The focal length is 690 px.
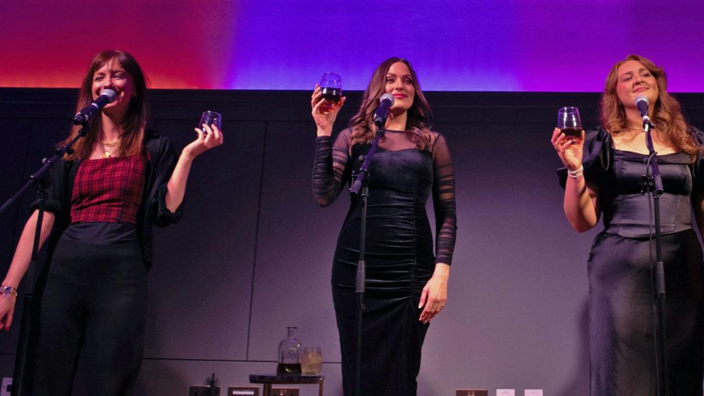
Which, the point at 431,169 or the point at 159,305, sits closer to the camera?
the point at 431,169

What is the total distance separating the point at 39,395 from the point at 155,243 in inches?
82.1

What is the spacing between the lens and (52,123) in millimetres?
4539

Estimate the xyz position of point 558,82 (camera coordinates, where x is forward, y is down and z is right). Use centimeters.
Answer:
(447, -75, 135)

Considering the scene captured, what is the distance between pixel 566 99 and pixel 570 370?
1.64 meters

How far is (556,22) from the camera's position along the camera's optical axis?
4402 millimetres

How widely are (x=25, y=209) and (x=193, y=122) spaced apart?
3.99 feet

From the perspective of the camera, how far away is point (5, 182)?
4469 millimetres

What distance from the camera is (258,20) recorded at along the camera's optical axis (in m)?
4.54

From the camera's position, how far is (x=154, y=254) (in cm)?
428

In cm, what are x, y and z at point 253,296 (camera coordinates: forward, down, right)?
(417, 60, -60)

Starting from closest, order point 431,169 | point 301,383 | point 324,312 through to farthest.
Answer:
point 431,169, point 301,383, point 324,312

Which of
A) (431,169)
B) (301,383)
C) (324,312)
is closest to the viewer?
(431,169)

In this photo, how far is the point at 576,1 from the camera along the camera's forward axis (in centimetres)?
428

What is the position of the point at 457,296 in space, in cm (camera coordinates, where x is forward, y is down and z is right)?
(408, 59, 63)

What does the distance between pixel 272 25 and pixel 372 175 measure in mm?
2241

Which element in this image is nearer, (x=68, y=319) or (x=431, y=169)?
(x=68, y=319)

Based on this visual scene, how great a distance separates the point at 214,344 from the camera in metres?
4.11

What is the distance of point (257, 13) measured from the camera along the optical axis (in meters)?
4.50

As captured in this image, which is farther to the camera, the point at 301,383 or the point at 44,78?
the point at 44,78

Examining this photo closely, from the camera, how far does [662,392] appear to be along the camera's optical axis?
6.87ft

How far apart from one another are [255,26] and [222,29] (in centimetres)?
22

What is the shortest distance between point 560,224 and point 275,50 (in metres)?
2.16
